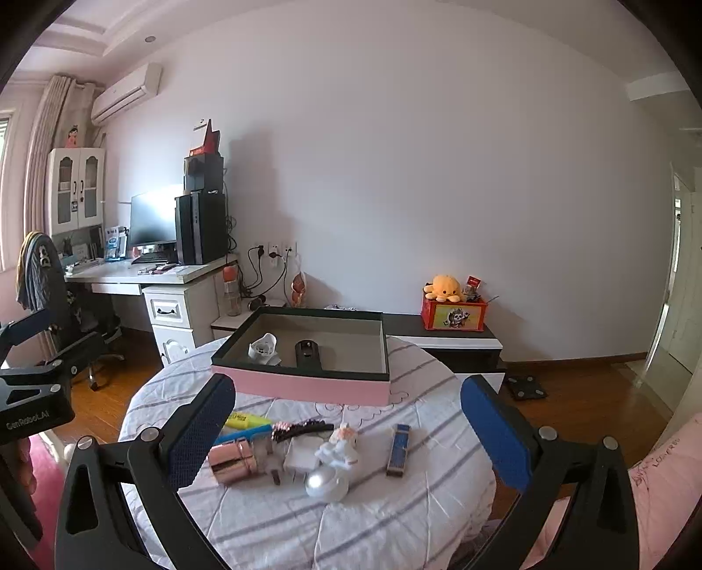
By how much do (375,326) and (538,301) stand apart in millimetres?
1441

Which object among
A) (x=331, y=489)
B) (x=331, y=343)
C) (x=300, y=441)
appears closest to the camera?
(x=331, y=489)

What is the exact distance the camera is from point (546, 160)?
3.765 ft

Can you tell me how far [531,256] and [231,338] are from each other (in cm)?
163.1

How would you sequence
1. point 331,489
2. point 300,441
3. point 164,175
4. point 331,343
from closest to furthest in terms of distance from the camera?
point 331,489, point 300,441, point 331,343, point 164,175

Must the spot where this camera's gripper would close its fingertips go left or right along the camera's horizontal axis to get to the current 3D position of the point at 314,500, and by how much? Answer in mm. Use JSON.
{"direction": "left", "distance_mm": 33}

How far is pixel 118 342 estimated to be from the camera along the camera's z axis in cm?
172.3

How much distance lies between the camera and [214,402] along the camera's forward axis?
0.085m

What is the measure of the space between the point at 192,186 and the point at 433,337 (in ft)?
4.675

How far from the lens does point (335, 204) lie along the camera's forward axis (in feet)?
4.541

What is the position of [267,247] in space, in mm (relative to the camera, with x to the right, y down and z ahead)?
(-447, -303, 1492)

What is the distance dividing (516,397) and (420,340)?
2.551 ft

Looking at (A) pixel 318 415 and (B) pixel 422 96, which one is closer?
(A) pixel 318 415

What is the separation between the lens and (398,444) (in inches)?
11.35

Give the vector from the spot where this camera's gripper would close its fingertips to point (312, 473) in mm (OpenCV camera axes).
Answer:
(-34, 137, 101)

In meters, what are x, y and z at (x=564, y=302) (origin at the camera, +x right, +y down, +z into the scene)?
(1.483, 0.013, 1.395)

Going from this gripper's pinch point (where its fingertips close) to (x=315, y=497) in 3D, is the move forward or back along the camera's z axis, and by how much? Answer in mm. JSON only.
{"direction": "forward", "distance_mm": 86}

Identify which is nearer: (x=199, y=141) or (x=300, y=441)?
(x=300, y=441)

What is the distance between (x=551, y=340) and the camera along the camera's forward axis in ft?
4.876

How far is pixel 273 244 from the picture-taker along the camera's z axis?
1.483 metres

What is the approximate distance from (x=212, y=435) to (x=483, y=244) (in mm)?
1567

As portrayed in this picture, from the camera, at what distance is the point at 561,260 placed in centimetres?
131.8

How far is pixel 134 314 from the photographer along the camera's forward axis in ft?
5.921

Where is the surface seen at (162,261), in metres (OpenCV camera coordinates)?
(-1.066, -0.229, 1.304)

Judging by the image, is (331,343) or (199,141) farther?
(199,141)

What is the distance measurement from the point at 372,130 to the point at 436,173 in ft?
1.366

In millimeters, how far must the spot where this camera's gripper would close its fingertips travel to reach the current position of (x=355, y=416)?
260
